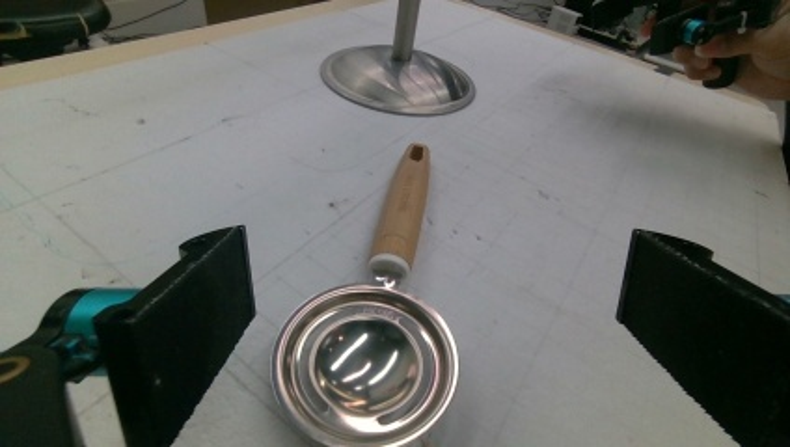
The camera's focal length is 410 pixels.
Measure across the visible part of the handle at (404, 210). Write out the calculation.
True size ≈ 2.1 cm
Endpoints: (384, 205), (422, 215)
Size in the image = sqrt((422 - 384)^2 + (215 - 205)^2) = 39 px
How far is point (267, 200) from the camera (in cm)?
23.6
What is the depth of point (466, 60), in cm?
45.2
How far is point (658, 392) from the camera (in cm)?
18.1
